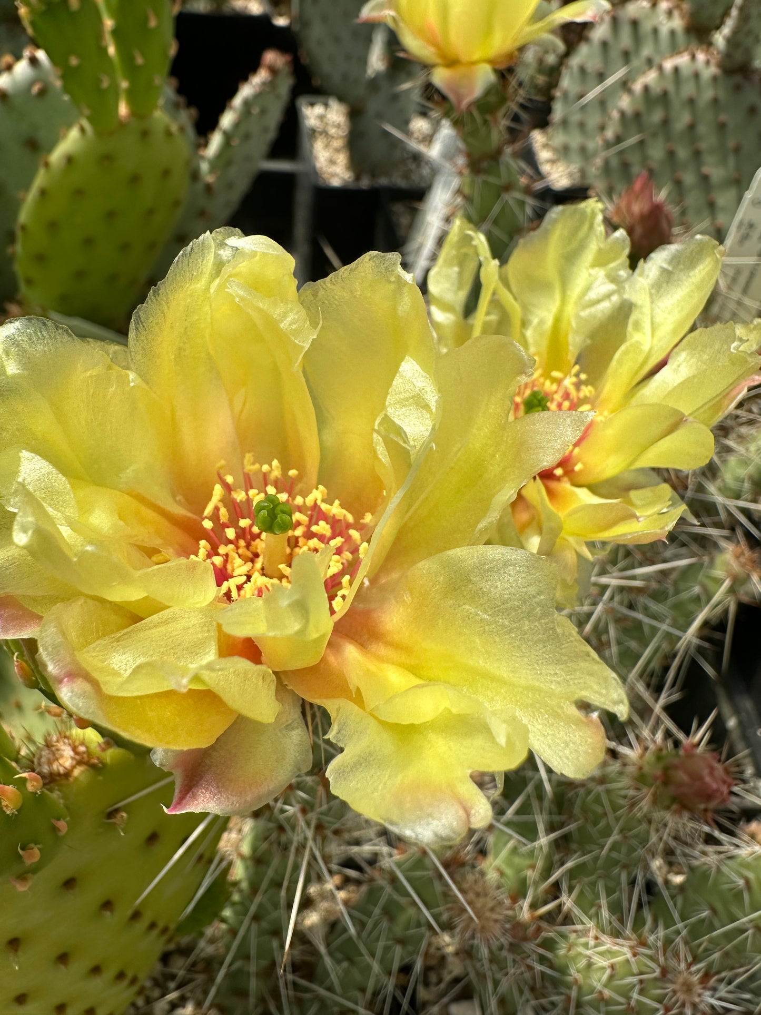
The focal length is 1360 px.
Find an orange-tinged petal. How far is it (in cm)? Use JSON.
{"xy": [115, 709], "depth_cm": 18.7}
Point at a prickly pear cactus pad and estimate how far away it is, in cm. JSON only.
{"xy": [101, 216], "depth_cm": 34.4}
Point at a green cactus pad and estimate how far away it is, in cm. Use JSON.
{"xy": [233, 155], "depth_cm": 43.1}
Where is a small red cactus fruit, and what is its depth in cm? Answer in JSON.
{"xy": [643, 217], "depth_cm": 28.7}
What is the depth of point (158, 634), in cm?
19.0
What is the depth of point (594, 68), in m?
0.47
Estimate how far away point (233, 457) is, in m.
0.21
